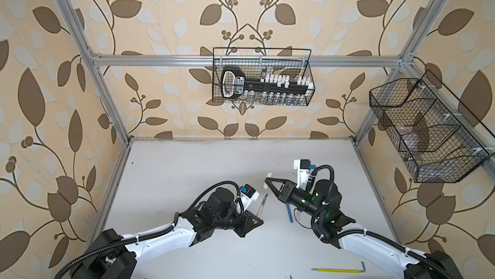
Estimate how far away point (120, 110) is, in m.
1.138
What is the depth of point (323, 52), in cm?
91.6
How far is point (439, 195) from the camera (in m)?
0.789
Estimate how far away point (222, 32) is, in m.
0.870
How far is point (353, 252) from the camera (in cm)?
57.7
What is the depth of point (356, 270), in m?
0.824
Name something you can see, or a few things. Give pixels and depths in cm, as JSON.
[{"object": "black socket set rail", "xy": [272, 88], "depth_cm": 83.5}]
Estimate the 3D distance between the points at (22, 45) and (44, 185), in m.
0.390
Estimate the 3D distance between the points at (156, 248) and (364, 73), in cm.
101.1
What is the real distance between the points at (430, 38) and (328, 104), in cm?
39.2
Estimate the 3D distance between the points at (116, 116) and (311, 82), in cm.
86.3
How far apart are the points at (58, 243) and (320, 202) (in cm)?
82.0
